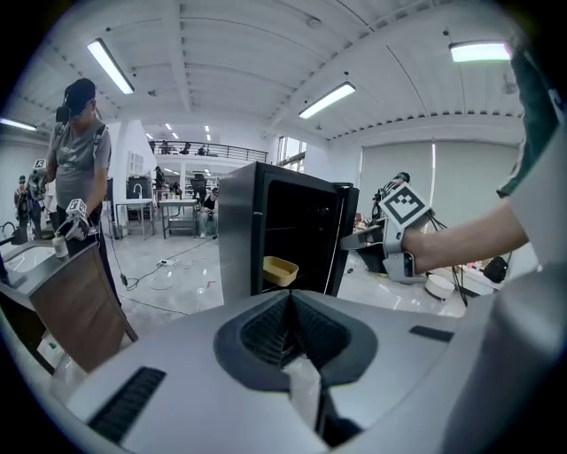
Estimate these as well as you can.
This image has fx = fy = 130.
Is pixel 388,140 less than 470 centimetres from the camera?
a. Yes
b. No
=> a
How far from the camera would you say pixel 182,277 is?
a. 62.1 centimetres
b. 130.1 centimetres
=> b
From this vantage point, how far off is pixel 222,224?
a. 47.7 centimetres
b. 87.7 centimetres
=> a
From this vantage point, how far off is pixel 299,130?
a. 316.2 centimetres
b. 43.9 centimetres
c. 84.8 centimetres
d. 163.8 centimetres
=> a
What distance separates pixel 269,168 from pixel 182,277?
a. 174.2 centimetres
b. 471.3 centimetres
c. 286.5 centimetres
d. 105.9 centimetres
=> a
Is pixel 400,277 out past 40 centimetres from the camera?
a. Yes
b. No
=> b
